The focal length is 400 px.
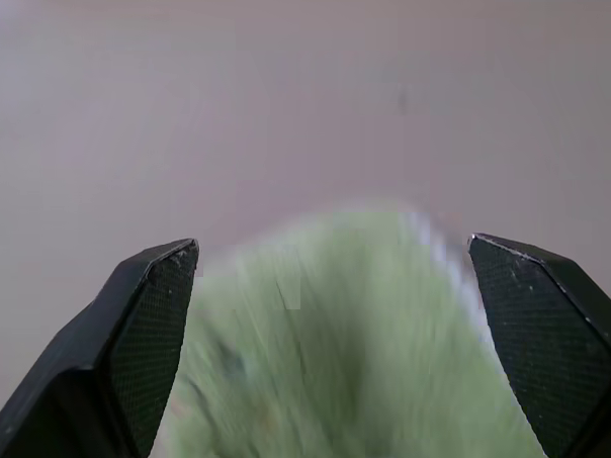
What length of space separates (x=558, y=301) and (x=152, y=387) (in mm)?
73

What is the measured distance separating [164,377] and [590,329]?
0.245 feet

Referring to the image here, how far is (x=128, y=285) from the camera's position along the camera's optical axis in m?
0.07

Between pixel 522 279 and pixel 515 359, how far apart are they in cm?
1.7

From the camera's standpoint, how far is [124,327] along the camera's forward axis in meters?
0.06

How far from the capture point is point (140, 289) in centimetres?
6.9

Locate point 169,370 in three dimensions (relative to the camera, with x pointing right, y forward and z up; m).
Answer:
(-0.028, 0.081, -0.029)

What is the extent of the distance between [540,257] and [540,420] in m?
0.03

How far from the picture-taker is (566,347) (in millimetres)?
68

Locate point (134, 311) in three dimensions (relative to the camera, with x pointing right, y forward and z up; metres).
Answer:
(-0.028, 0.065, -0.014)

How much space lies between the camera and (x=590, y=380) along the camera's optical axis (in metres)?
0.06

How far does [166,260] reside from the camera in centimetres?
8.1

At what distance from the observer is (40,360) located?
0.06m

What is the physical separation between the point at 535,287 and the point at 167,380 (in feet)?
0.24

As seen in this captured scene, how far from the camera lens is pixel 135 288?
6.8 centimetres

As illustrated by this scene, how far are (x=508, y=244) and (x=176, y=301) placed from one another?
0.07 meters

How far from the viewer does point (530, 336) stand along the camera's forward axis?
0.254ft

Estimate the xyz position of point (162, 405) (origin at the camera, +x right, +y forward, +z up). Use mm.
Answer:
(-27, 76, -34)
